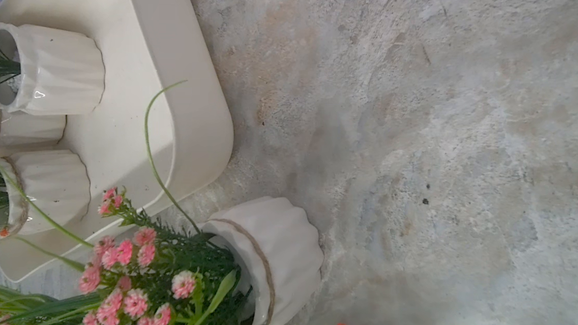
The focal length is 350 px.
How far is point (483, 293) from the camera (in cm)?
23.8
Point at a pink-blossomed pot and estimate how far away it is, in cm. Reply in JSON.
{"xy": [270, 235], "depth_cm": 25.5}
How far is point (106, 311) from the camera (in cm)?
16.2
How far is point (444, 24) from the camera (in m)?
0.239
